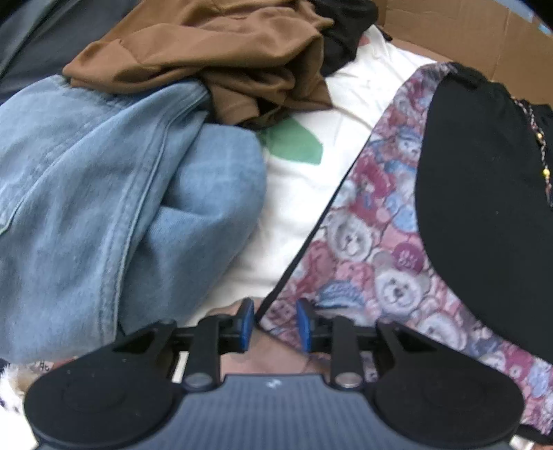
The vector from the bear-print garment at (377, 249) to the cream garment at (311, 194) has a length of 0.067m.
The brown garment at (221, 59) and pixel (409, 82) are 0.225m apart.
The actual distance between pixel (410, 336) and pixel (469, 155) is close to 0.239m.
